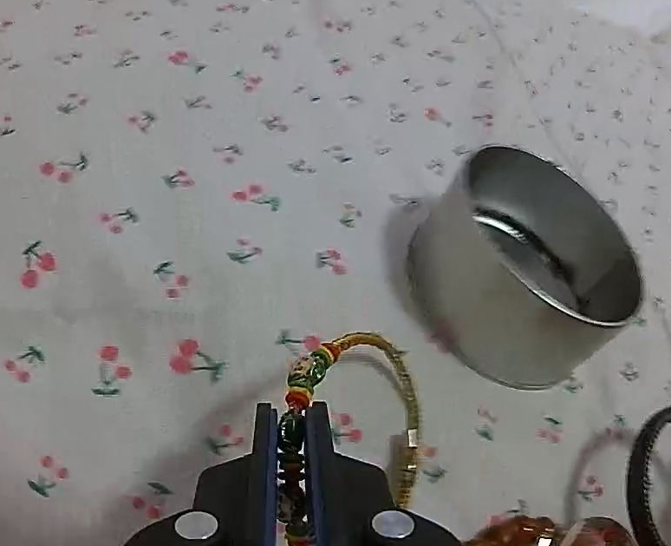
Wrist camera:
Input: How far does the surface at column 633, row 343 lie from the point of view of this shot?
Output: Approximately 0.249 metres.
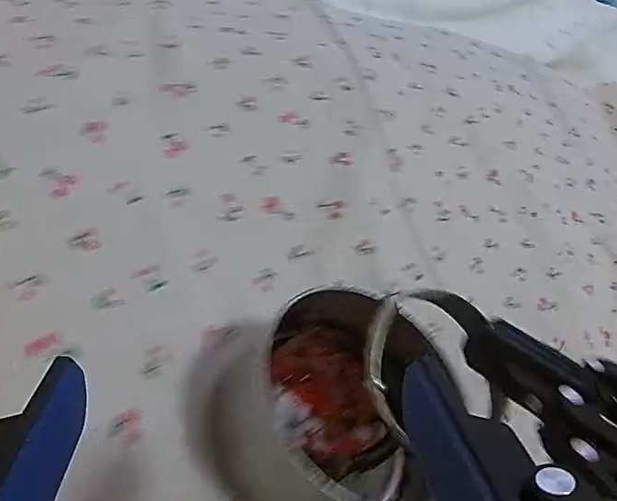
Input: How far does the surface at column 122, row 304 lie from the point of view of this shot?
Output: Approximately 0.224 metres.
